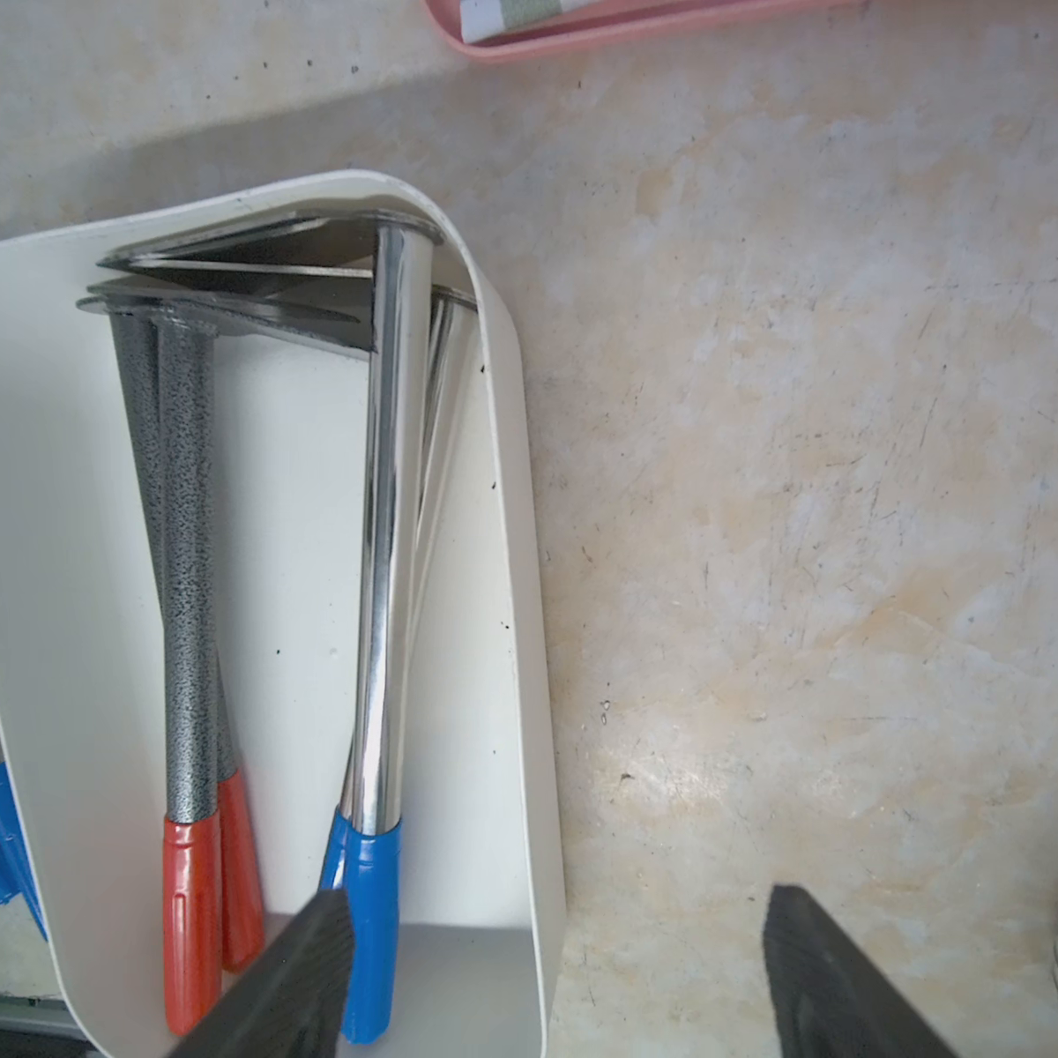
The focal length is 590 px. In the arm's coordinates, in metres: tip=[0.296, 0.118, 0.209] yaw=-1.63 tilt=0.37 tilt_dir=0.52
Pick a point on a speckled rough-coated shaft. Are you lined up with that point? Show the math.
Speckled rough-coated shaft: pixel (182, 336)
Spot straight below the gripper: (652, 601)
Offset right in the picture ≈ -0.206 m
Offset up in the picture ≈ 0.112 m
Picture right, in the arm's axes = (cos(yaw), sin(yaw)) = (cos(-1.63), sin(-1.63)) = (-0.059, -0.998)
Picture up, in the arm's axes = (-sin(yaw), cos(yaw)) = (0.998, -0.059)
Move = offset right × picture right + offset up × picture up = -0.206 × (-0.059, -0.998) + 0.112 × (0.998, -0.059) = (0.124, 0.199) m
Goal = tip + move = (0.296, 0.118) + (0.124, 0.199) = (0.420, 0.317) m
Distance to move = √(0.124² + 0.199²) = 0.234 m
Lined up (within 0.02 m)? 0.234 ≥ 0.02, so no
